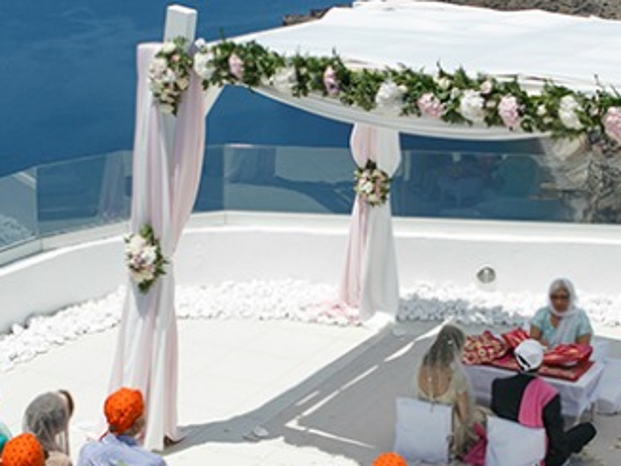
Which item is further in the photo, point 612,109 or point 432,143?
point 432,143

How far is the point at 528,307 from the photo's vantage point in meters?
13.2

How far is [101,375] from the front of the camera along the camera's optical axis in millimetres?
11382

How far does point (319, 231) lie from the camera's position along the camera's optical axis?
1361cm

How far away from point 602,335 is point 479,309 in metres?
1.26

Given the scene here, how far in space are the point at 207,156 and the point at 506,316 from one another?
3474mm

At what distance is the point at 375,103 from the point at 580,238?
505 centimetres

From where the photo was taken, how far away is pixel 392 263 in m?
12.8

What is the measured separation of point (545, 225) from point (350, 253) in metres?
2.37

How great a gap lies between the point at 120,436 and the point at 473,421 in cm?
349

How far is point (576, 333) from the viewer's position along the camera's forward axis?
10789 millimetres

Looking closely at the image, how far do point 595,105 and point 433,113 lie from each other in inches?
44.5

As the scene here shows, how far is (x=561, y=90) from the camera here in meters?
8.56

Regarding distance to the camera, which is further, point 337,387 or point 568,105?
point 337,387

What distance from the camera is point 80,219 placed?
1313 cm

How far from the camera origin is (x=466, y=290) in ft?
44.5

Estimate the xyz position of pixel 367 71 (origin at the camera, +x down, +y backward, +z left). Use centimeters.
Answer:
(-117, -928, -41)

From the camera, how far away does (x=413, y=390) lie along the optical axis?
11.2m

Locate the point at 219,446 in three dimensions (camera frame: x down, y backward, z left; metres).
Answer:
(1.68, -10.13, 0.72)

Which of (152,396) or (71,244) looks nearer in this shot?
(152,396)

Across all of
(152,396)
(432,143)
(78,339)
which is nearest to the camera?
(152,396)

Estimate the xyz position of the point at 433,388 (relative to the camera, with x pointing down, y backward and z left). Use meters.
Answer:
(1.16, -9.58, -0.92)

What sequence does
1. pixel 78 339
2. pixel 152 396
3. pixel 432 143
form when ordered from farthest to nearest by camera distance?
pixel 432 143 → pixel 78 339 → pixel 152 396
